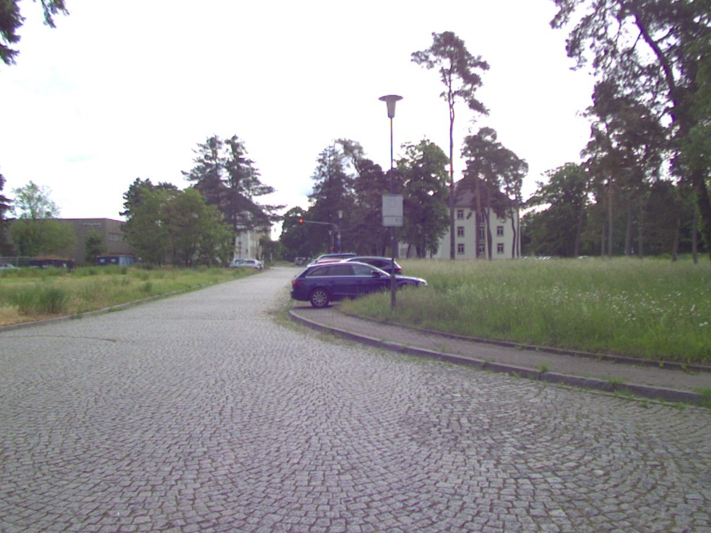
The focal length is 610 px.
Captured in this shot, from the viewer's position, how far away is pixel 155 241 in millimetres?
71178

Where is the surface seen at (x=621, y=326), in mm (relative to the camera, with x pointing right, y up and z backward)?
(4397, -968, -10210)

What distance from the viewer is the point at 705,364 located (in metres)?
8.27

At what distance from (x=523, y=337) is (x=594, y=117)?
215 ft

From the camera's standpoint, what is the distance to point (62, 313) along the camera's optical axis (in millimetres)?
17753

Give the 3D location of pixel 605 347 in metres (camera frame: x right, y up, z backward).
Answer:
(3.80, -1.19, -9.37)

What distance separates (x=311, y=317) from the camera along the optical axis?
17434mm

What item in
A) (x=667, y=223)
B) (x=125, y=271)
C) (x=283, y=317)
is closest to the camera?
(x=283, y=317)

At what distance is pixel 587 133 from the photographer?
231ft

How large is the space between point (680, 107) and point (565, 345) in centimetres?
2667

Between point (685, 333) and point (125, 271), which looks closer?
point (685, 333)

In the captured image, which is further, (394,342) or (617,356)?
(394,342)

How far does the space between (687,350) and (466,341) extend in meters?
3.73

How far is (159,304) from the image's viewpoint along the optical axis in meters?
25.4

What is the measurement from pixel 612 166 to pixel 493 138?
16.4m

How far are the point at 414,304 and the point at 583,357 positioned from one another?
5.58 meters

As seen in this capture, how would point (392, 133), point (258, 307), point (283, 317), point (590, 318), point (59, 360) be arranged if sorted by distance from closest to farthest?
point (59, 360) → point (590, 318) → point (392, 133) → point (283, 317) → point (258, 307)

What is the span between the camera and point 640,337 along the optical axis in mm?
9726

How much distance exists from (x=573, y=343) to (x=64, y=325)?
13460 millimetres

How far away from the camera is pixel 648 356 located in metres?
8.86

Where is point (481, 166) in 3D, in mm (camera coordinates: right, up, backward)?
(15723, 12153, -76293)

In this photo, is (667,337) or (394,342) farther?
(394,342)

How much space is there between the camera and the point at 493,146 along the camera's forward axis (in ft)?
257
